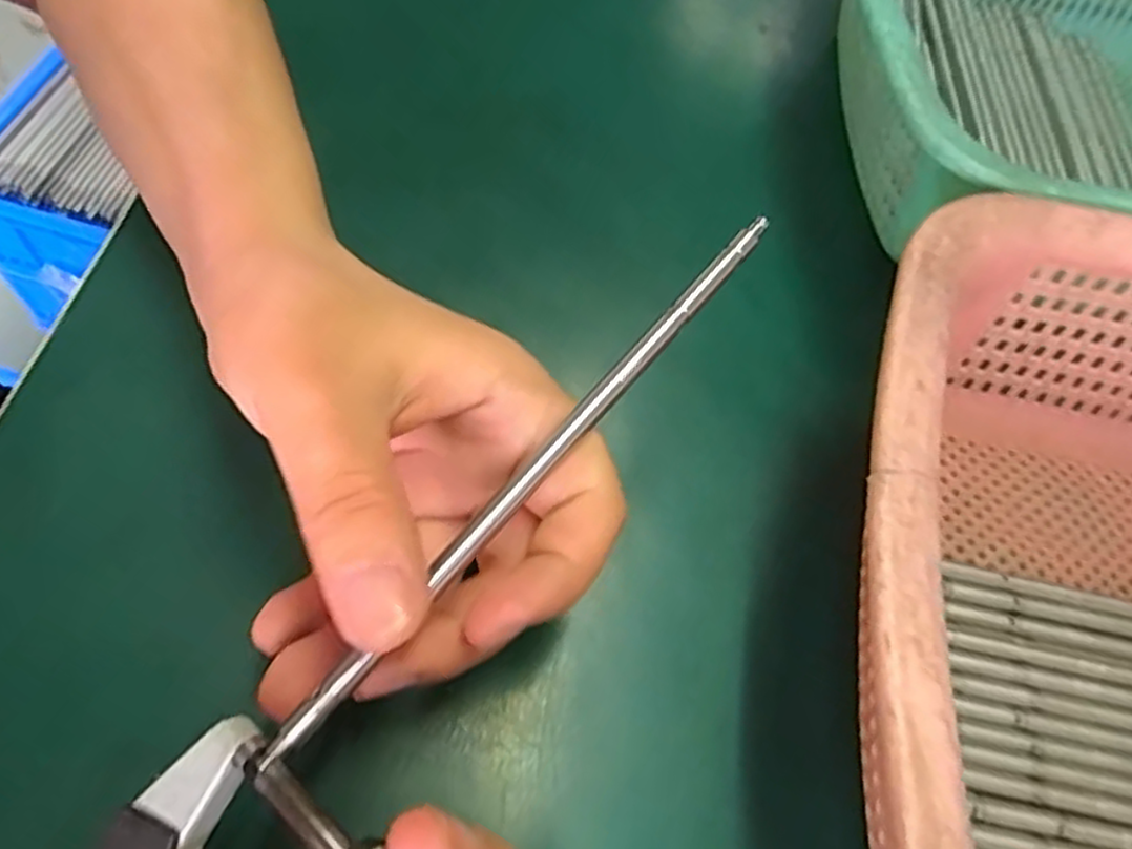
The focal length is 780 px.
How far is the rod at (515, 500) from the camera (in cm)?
16.9
